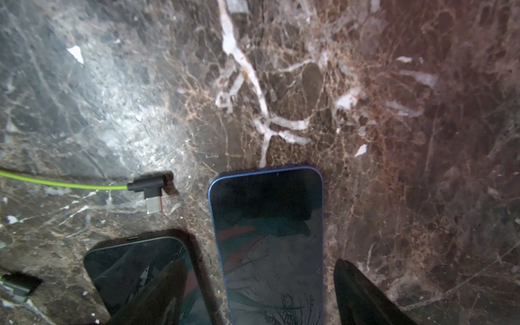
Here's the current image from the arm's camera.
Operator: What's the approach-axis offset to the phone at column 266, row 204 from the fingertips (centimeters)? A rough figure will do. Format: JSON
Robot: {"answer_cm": 3}
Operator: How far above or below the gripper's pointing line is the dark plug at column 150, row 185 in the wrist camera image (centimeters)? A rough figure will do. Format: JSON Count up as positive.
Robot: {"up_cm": 3}
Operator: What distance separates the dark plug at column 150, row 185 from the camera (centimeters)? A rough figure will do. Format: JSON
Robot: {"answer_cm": 11}
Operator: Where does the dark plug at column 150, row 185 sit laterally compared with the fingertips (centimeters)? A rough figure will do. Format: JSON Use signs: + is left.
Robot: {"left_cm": 6}
